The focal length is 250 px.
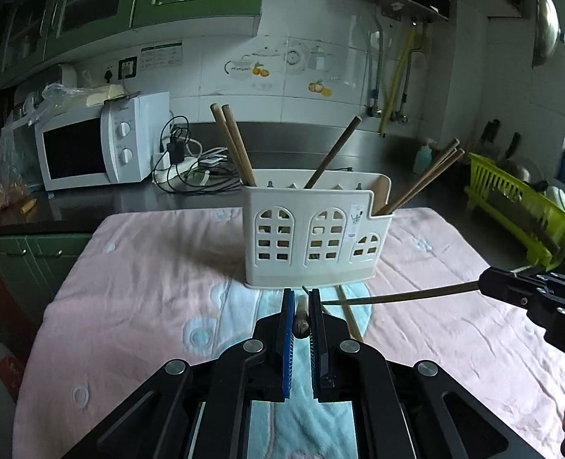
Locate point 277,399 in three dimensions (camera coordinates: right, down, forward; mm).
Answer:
(-3, 54, 67)

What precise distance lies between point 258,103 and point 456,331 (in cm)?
95.4

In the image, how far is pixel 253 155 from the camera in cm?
91.9

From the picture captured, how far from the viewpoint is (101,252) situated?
1.173 ft

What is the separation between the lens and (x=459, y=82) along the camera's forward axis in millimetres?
741

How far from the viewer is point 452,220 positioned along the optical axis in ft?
1.920

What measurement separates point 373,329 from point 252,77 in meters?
0.928

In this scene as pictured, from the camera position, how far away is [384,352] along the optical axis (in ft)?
0.807

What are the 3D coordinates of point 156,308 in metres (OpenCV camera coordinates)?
(-0.161, 0.098, 0.281)

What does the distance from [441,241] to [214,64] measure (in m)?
0.942

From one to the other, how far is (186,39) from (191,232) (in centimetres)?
79.9

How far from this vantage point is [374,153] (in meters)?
1.042

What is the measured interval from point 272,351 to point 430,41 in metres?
1.296

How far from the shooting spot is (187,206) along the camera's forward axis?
552mm

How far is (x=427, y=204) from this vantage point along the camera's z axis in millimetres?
660

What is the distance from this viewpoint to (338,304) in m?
0.305

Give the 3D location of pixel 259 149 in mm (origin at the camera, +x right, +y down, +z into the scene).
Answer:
(-96, -320, 973)

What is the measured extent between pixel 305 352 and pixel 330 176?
0.723 ft

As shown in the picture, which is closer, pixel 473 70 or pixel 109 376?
pixel 109 376

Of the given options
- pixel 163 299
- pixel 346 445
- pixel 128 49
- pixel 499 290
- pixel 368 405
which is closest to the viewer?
pixel 368 405

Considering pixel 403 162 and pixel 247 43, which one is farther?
pixel 403 162

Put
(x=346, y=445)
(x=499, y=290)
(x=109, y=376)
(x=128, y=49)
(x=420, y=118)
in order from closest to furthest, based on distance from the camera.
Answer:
(x=499, y=290) → (x=346, y=445) → (x=109, y=376) → (x=128, y=49) → (x=420, y=118)

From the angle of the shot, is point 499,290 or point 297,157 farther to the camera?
point 297,157
